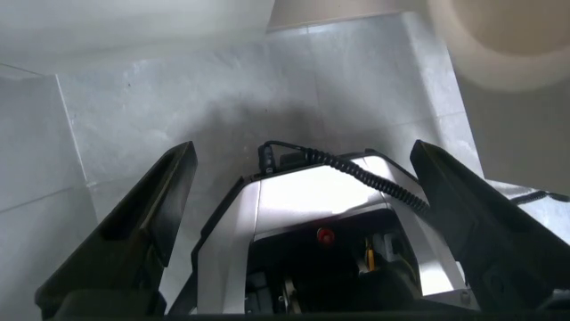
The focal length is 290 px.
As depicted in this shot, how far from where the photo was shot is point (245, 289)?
506 mm

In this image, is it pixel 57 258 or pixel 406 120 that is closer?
pixel 57 258

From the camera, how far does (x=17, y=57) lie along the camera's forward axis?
1.321 feet

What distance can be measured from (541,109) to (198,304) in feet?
2.217

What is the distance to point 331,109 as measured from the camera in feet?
2.353

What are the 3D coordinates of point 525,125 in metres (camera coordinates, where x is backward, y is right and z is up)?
(-0.527, 0.440, 0.073)

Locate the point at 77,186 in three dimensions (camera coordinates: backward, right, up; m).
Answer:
(-0.611, -0.443, -0.047)

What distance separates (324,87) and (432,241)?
0.410m

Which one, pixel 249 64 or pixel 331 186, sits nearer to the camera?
pixel 331 186

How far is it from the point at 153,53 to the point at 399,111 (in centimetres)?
58.8

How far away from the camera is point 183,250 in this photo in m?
0.716

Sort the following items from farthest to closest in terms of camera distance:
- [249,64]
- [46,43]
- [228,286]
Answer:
1. [249,64]
2. [228,286]
3. [46,43]

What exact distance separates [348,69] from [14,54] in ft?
2.030

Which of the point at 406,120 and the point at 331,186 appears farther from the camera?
the point at 406,120

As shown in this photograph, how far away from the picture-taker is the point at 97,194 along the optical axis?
64.8 cm

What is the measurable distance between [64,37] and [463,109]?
2.882ft

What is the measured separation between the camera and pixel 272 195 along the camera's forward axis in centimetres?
46.6

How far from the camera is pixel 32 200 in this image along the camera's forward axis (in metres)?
0.477

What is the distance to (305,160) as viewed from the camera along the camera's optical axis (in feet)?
1.585

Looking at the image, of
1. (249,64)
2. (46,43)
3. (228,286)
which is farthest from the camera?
(249,64)

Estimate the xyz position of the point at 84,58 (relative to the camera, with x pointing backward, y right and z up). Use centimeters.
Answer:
(-46.9, -33.1, 17.5)

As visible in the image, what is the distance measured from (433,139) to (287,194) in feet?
1.717

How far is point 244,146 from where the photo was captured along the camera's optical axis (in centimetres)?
69.2
